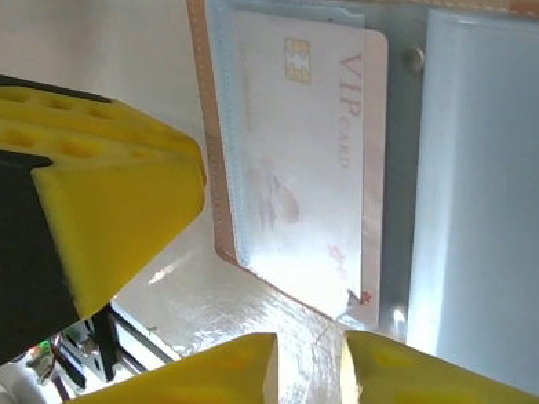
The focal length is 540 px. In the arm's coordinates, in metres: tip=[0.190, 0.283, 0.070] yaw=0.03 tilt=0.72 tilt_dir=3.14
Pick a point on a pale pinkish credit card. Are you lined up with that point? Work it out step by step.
Pale pinkish credit card: pixel (306, 153)
Going straight down, the gripper lands at: (446, 244)
Error right in the picture ≈ -0.043 m
Error up in the picture ≈ 0.010 m
Picture right, in the arm's axes = (cos(yaw), sin(yaw)) = (cos(0.03), sin(0.03)) = (1.000, 0.030)
Picture up, in the arm's axes = (-sin(yaw), cos(yaw)) = (-0.030, 1.000)
Move = error right * picture right + error up * picture up = -0.043 * (1.000, 0.030) + 0.010 * (-0.030, 1.000) = (-0.043, 0.009) m
Goal = tip + move = (0.190, 0.283) + (-0.043, 0.009) = (0.147, 0.292) m
Length of the move = sqrt((-0.043)^2 + 0.009^2) = 0.044 m
Lined up (within 0.02 m)? 0.044 >= 0.02, so no
